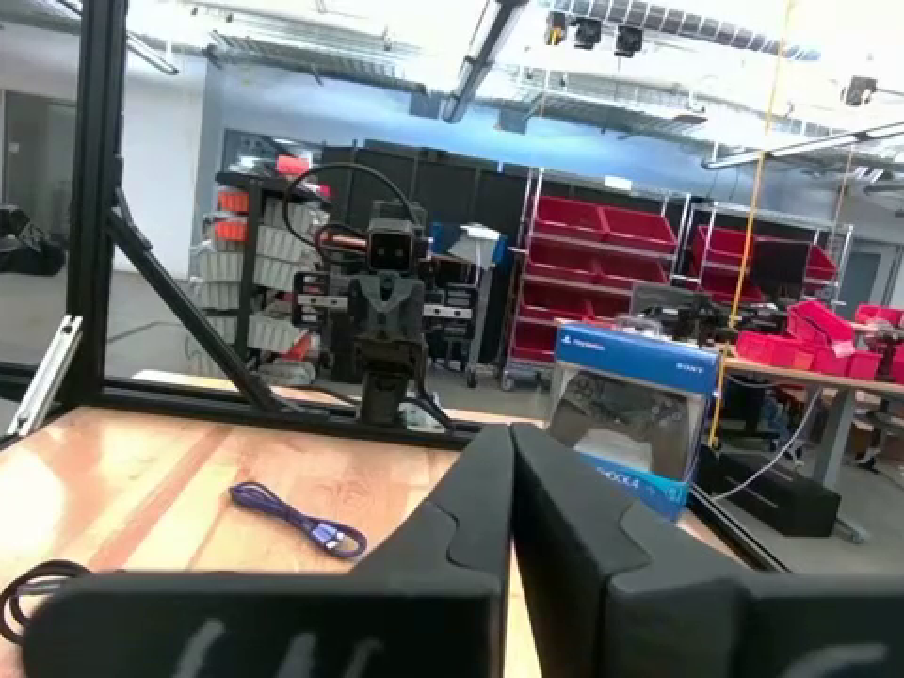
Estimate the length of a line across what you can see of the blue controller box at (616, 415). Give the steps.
Real size ≈ 16.3 cm
Opposite edges: (551, 398), (700, 437)
Size in the image = sqrt((700 - 551)^2 + (437 - 398)^2) = 154 px
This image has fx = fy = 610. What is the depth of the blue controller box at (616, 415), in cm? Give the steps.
Distance = focal length * real size / size in the image = 610 * 16.3 / 154 = 64.6 cm
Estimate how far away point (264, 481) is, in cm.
58.9
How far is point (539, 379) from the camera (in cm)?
439.0
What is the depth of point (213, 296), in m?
2.585
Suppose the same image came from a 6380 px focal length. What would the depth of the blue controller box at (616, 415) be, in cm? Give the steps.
Distance = focal length * real size / size in the image = 6380 * 16.3 / 154 = 675.3 cm
